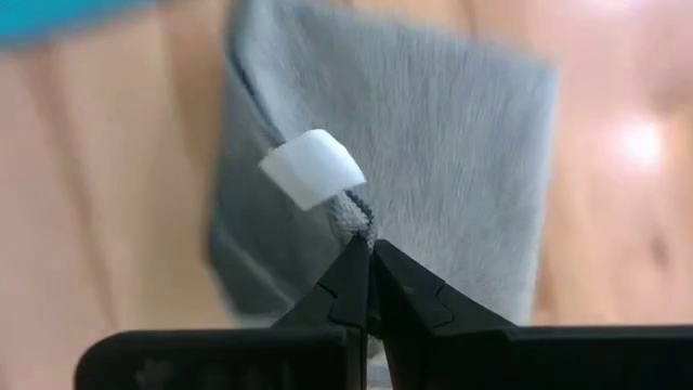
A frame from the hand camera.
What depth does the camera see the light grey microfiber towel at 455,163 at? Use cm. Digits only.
16.8
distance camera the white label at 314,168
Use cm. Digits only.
13.9
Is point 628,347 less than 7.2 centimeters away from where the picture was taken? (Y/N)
Y.
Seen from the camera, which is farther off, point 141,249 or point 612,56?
point 612,56
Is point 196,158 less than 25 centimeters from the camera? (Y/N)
Y.
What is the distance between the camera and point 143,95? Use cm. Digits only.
15.5
